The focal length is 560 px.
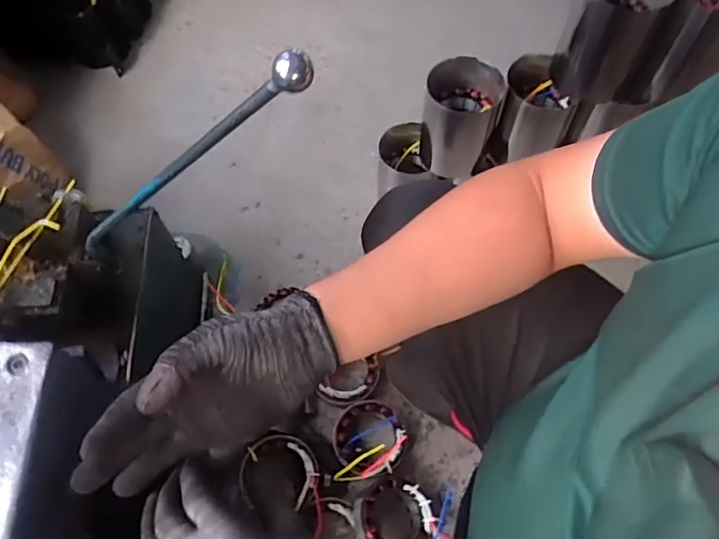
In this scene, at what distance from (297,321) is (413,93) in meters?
1.093

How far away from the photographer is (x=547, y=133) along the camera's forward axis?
0.863 m

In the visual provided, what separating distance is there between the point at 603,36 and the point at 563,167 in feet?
1.320

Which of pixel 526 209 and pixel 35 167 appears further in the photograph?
pixel 35 167

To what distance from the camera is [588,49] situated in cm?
78.5

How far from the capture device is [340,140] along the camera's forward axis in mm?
1274

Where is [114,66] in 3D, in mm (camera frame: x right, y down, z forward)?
(-576, -479, 1310)

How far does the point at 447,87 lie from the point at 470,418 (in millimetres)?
547

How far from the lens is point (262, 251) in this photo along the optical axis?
1.077 m

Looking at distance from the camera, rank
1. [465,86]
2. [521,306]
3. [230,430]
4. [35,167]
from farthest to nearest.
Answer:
[35,167] → [465,86] → [521,306] → [230,430]

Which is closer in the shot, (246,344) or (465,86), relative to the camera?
(246,344)

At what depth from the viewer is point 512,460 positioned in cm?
43.0

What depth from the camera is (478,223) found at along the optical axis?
433mm

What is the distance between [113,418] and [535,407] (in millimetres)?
314

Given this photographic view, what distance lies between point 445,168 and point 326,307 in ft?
1.972

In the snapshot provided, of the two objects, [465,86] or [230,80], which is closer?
[465,86]

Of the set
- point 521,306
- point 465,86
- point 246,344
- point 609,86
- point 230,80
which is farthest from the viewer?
point 230,80

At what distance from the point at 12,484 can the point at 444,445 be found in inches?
24.50

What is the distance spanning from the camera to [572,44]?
794 mm

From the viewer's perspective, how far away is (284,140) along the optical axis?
3.935ft

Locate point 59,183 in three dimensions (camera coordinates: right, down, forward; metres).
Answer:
(-0.585, -0.168, 1.087)

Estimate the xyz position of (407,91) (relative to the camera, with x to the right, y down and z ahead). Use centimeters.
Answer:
(11.7, -43.1, 134.8)

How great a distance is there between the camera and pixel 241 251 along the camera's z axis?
3.494ft
